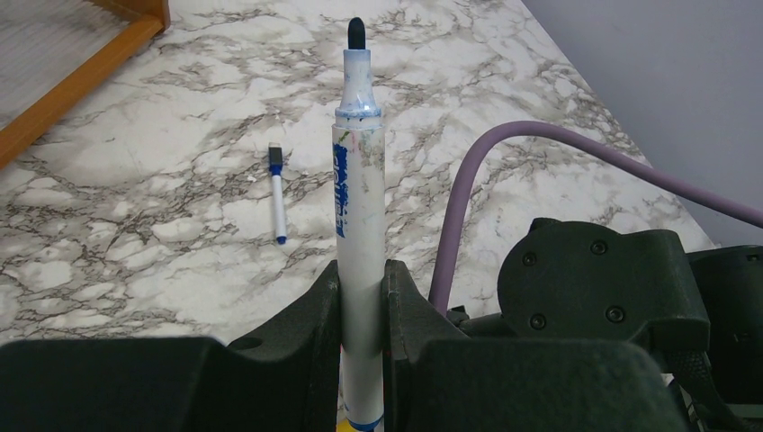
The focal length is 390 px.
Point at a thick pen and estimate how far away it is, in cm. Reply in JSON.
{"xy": [358, 130], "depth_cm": 10.5}
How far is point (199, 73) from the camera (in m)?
0.419
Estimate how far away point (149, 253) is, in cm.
32.1
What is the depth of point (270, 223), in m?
0.371
